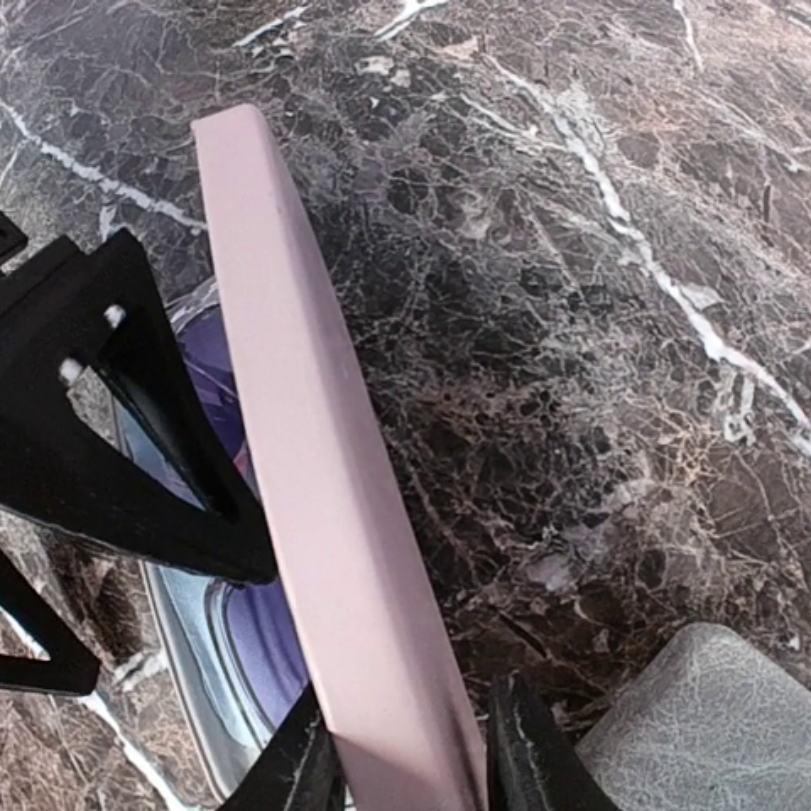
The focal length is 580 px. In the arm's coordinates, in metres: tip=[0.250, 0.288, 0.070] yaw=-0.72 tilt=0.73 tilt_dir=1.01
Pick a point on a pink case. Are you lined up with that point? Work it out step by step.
Pink case: pixel (369, 620)
Where the gripper would land if lowered vertically: (417, 701)
Error right in the image: about -0.003 m
Error up in the image: about 0.017 m
Image right, in the arm's axes = (cos(yaw), sin(yaw)) = (cos(-0.72), sin(-0.72)) = (0.752, -0.659)
Image up, in the arm's axes = (-sin(yaw), cos(yaw)) = (0.659, 0.752)
Move = error right * image right + error up * image up = -0.003 * (0.752, -0.659) + 0.017 * (0.659, 0.752) = (0.009, 0.015) m
Target = tip + move = (0.250, 0.288) + (0.009, 0.015) = (0.259, 0.303) m
Length of the move = sqrt(0.009^2 + 0.015^2) = 0.017 m
Lined up (within 0.02 m)? 0.017 < 0.02, so yes
